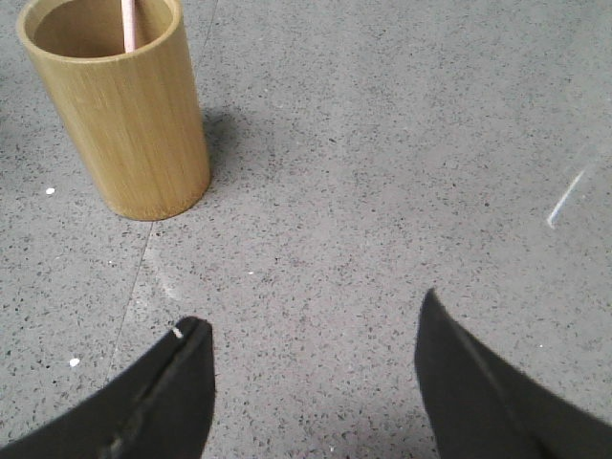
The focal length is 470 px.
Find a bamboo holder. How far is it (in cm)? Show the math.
Pixel: (128, 109)
Endpoints: (61, 116), (195, 91)
Apparent span = sqrt((195 - 61)^2 + (116 - 91)^2) = 136 px
Physical span ≈ 7.4 cm
Distance = focal length * physical span / apparent span = 470 * 7.4 / 136 = 25.6 cm
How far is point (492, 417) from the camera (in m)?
0.07
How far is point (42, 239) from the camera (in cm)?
31.9
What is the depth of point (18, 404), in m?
0.26
